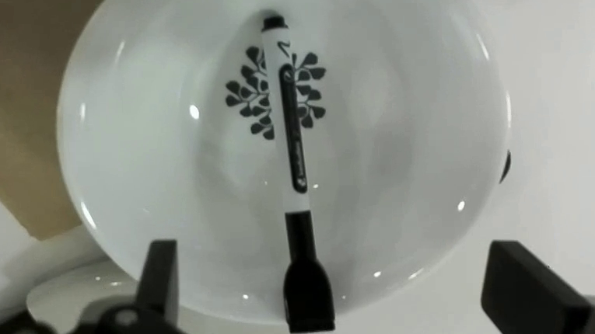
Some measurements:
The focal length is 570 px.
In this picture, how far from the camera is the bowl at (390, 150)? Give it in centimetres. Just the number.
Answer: 23.5
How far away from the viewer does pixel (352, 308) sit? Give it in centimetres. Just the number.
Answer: 22.5
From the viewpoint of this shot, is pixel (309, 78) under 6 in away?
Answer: no
